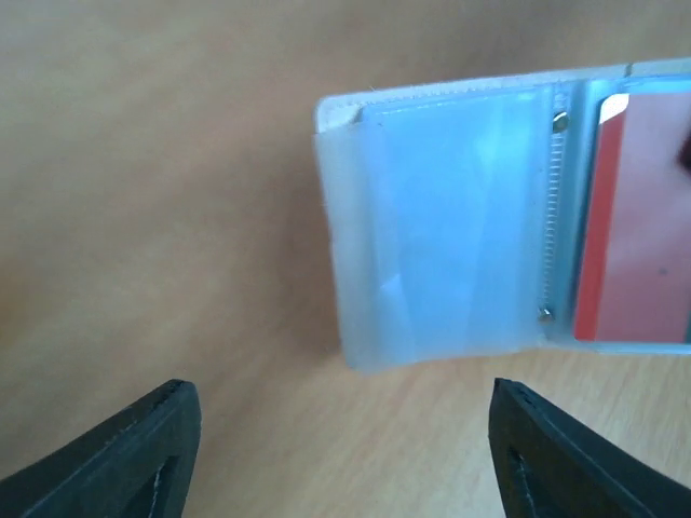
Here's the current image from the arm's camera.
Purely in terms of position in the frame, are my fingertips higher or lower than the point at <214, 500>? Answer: The fingertips are higher in the frame.
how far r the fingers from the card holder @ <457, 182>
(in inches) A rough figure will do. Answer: 3 inches, roughly.
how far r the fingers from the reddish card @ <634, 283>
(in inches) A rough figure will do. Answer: 4 inches, roughly.
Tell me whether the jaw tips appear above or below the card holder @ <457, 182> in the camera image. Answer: The jaw tips appear below the card holder @ <457, 182> in the camera image.
